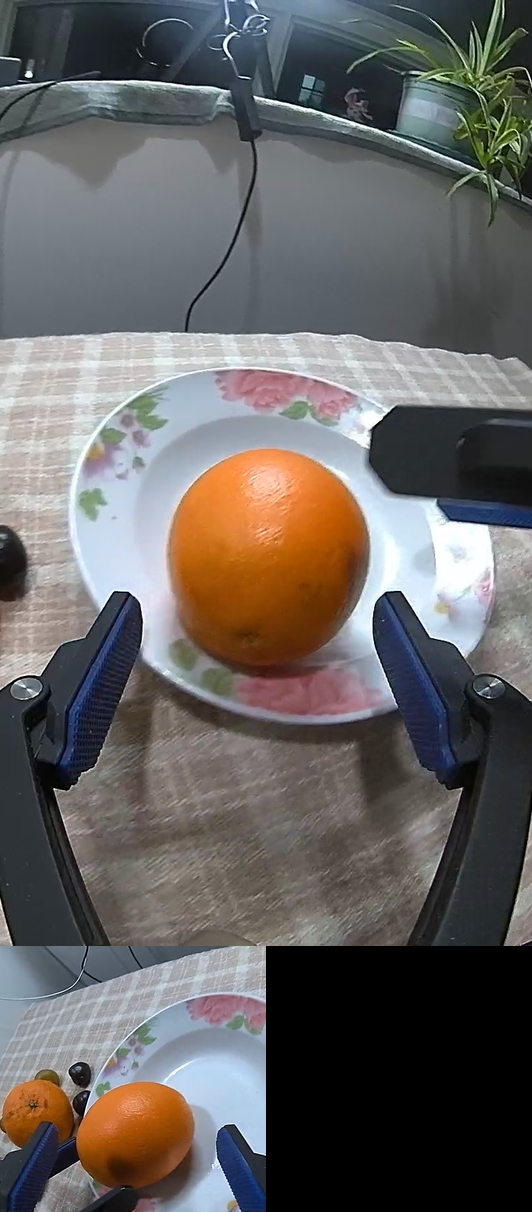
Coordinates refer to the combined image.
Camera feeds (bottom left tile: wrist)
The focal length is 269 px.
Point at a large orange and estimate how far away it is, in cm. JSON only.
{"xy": [136, 1134], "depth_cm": 14.0}
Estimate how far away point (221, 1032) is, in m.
0.198
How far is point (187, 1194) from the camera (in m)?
0.151
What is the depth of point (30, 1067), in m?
0.398
